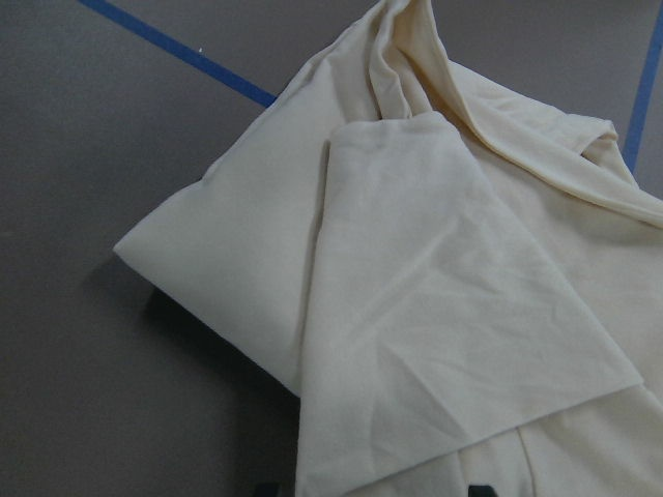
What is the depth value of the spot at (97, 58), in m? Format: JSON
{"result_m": 0.259}
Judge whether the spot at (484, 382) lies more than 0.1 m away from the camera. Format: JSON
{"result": true}
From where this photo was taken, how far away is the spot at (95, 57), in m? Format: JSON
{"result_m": 0.259}
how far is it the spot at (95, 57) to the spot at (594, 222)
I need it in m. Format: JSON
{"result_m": 0.288}
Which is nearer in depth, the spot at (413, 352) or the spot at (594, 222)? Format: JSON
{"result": "spot at (413, 352)"}
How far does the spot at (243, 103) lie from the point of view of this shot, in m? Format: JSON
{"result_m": 0.266}
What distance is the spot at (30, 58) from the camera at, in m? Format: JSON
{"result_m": 0.251}
